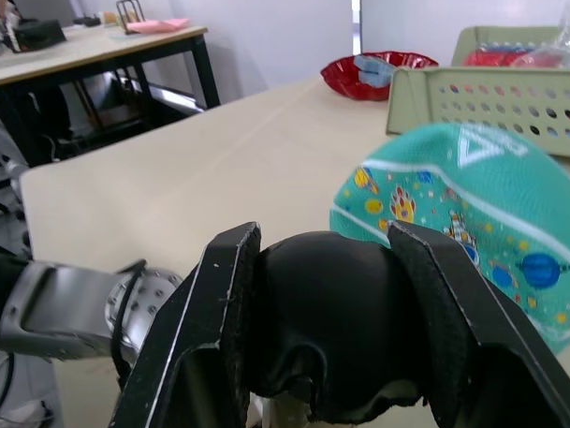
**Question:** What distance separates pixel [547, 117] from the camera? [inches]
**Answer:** 15.4 inches

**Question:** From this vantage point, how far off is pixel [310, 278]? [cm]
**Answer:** 7.5 centimeters

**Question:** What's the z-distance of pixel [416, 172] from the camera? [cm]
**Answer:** 23.9 centimeters

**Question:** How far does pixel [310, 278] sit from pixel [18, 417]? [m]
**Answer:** 1.293 meters

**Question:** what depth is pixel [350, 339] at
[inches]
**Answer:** 2.6 inches

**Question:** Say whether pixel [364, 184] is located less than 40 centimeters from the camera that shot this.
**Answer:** yep

